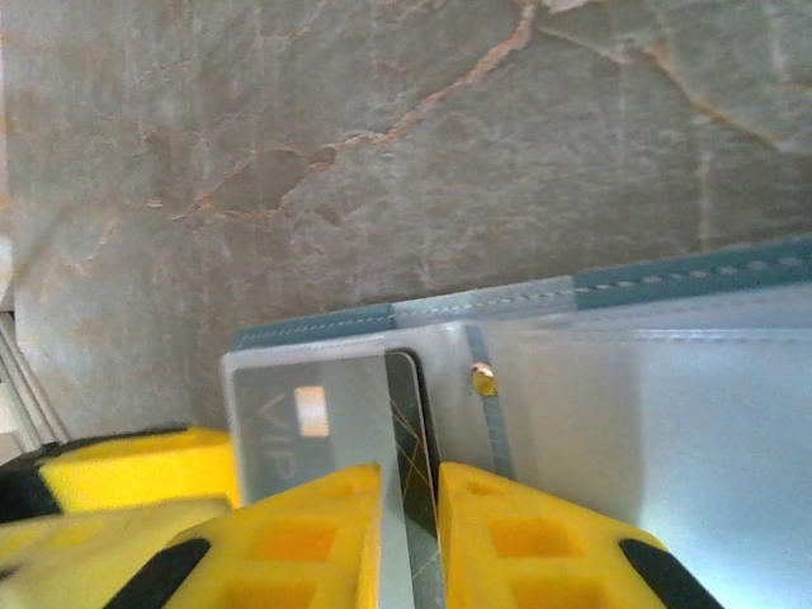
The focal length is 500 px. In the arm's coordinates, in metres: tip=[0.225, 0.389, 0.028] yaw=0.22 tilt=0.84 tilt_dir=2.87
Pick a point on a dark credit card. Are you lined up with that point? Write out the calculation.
Dark credit card: at (419, 444)
Where the gripper would land if lowered straight down: (425, 481)
Gap right in the picture ≈ -0.002 m
Gap up in the picture ≈ 0.007 m
Picture right, in the arm's axes = (cos(yaw), sin(yaw)) = (cos(0.22), sin(0.22)) = (0.976, 0.218)
Picture up, in the arm's axes = (-sin(yaw), cos(yaw)) = (-0.218, 0.976)
Move = gap right * picture right + gap up * picture up = -0.002 * (0.976, 0.218) + 0.007 * (-0.218, 0.976) = (-0.003, 0.006) m
Target = tip + move = (0.225, 0.389) + (-0.003, 0.006) = (0.222, 0.395) m
Distance to move = sqrt((-0.003)^2 + 0.006^2) = 0.007 m
Lined up (within 0.02 m)? 0.007 < 0.02, so yes
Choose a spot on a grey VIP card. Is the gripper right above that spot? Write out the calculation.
Grey VIP card: at (305, 425)
Where the gripper would land if lowered straight down: (425, 481)
Gap right in the picture ≈ -0.033 m
Gap up in the picture ≈ 0.004 m
Picture right, in the arm's axes = (cos(yaw), sin(yaw)) = (cos(0.22), sin(0.22)) = (0.976, 0.218)
Picture up, in the arm's axes = (-sin(yaw), cos(yaw)) = (-0.218, 0.976)
Move = gap right * picture right + gap up * picture up = -0.033 * (0.976, 0.218) + 0.004 * (-0.218, 0.976) = (-0.033, -0.003) m
Target = tip + move = (0.225, 0.389) + (-0.033, -0.003) = (0.192, 0.386) m
Distance to move = sqrt((-0.033)^2 + (-0.003)^2) = 0.033 m
Lined up (within 0.02 m)? 0.033 >= 0.02, so no
